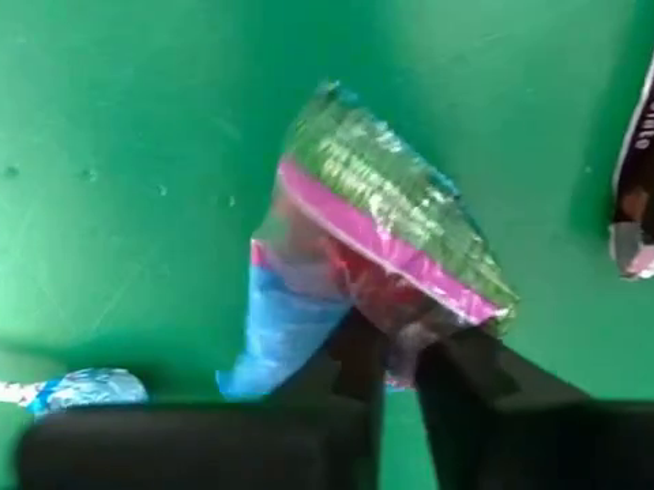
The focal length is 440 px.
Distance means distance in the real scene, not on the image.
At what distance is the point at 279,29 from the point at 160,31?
0.02m

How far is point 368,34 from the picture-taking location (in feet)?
0.25

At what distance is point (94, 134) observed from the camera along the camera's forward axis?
82 mm

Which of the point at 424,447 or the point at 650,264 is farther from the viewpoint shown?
the point at 424,447

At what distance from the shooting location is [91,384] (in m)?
0.10

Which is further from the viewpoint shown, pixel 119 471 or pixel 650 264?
pixel 650 264

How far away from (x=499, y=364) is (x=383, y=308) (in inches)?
0.89

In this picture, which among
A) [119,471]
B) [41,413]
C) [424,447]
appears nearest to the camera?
[119,471]

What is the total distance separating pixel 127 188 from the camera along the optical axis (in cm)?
8.8

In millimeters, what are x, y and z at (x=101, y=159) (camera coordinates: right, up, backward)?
(-42, 16, -85)

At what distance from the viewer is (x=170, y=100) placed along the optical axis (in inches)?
3.13

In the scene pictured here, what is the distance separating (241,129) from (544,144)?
60 mm

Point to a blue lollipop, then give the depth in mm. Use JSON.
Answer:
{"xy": [86, 388], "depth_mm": 104}

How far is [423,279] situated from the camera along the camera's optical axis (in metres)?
0.08

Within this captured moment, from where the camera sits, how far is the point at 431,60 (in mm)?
78

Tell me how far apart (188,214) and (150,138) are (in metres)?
0.02

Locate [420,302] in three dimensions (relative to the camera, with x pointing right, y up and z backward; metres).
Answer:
(0.017, -0.010, -0.079)

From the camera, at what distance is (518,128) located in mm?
85

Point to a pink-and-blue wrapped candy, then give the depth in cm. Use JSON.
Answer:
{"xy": [364, 232], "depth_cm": 7.7}
